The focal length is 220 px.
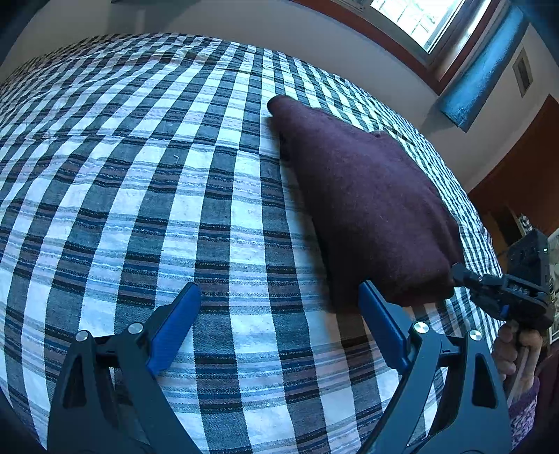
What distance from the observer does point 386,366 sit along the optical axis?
0.120 metres

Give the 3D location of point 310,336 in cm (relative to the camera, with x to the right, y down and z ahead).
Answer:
(1.9, 6.9, 11.8)

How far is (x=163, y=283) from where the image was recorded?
10.5cm

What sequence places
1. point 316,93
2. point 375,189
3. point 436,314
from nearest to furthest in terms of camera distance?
point 375,189
point 436,314
point 316,93

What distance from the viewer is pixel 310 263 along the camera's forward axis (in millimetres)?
151

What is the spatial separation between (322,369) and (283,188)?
0.146 m

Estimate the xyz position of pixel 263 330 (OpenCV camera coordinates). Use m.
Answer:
(-0.009, 0.060, 0.111)

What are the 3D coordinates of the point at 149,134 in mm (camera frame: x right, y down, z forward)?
(-124, -86, 164)

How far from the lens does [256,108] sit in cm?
25.3

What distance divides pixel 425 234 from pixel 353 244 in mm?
75

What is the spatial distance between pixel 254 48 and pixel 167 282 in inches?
22.38

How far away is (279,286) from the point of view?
0.132m

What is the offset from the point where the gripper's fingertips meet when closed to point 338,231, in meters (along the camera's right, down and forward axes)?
(0.037, -0.030, 0.002)

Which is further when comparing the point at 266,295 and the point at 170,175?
the point at 170,175

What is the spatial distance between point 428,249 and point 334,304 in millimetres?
85

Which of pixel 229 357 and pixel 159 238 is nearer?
pixel 229 357

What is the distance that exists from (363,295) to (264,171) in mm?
133

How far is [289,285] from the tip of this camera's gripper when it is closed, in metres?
0.009

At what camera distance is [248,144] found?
20.3 cm

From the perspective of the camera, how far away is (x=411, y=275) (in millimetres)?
116

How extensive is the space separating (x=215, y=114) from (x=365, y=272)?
0.222m

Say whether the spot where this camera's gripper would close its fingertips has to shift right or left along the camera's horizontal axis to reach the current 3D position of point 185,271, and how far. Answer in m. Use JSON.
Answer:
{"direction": "left", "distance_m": 0.055}

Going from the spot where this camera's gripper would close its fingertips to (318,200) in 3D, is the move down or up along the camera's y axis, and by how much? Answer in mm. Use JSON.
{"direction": "up", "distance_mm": 52}

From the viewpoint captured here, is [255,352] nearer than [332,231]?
Yes

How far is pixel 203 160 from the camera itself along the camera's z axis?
17.1cm

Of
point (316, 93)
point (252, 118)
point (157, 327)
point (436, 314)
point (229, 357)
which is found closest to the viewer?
point (157, 327)

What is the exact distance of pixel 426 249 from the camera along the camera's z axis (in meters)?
0.135
